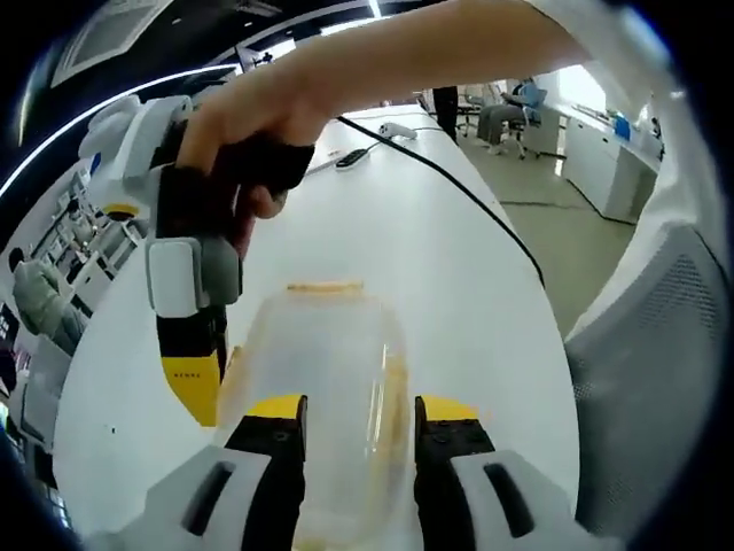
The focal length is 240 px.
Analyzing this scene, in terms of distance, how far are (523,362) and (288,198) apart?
1.697 feet

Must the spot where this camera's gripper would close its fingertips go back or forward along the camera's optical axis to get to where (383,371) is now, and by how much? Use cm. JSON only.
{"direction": "forward", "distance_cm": 8.1}

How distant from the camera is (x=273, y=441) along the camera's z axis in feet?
0.225

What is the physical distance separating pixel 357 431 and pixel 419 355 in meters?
0.086

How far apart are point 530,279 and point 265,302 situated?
324 mm

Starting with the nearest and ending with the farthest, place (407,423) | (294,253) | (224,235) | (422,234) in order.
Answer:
(224,235) → (407,423) → (422,234) → (294,253)

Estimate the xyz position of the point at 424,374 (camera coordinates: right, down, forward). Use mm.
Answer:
(52, 78, 194)

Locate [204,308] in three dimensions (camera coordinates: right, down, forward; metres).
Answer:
(-0.074, 0.011, 0.094)

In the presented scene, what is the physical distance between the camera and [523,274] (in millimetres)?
240

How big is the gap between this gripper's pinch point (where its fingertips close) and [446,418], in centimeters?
5.9

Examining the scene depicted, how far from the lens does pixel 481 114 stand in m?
2.310

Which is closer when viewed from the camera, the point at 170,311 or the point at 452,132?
the point at 170,311

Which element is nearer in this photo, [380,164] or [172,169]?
[172,169]

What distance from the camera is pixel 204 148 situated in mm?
84

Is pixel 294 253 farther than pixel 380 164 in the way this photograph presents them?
No

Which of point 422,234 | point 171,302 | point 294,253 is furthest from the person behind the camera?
point 294,253

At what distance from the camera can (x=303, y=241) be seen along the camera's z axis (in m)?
0.363

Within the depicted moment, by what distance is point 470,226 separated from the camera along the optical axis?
0.313 metres

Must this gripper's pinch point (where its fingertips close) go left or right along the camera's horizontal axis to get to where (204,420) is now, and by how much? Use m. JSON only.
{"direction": "left", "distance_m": 0.082}

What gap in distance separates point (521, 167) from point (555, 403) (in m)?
2.999

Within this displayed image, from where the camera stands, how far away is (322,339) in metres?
0.239

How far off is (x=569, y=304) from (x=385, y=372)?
55.30 inches

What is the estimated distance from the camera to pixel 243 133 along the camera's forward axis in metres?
0.093

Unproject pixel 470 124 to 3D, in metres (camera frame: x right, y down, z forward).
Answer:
(1.698, -2.527, 2.974)

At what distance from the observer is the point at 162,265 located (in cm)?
7.4

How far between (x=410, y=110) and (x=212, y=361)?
57.62 inches

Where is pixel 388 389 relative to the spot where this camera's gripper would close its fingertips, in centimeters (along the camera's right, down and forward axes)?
(2.3, 3.9, 6.8)
